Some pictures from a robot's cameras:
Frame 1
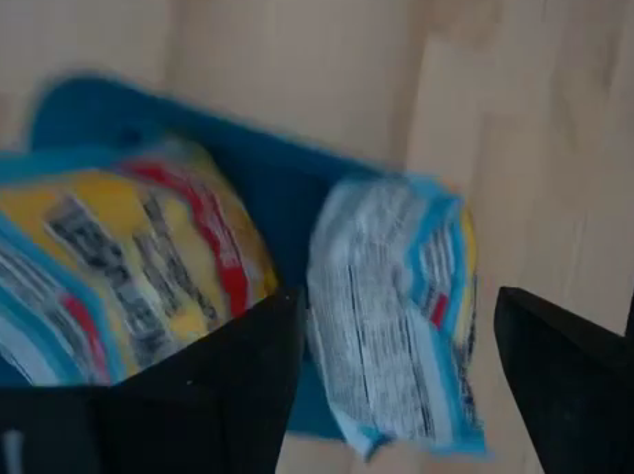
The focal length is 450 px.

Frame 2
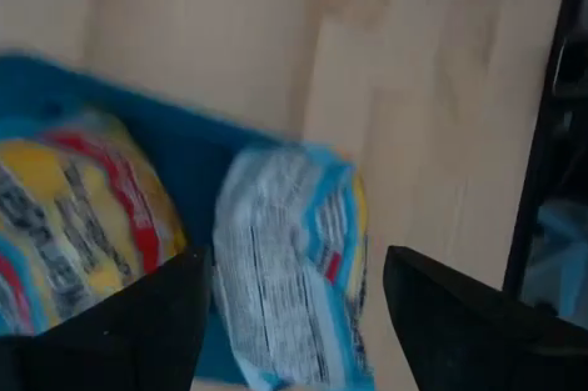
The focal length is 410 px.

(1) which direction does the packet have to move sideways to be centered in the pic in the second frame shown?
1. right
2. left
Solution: 1
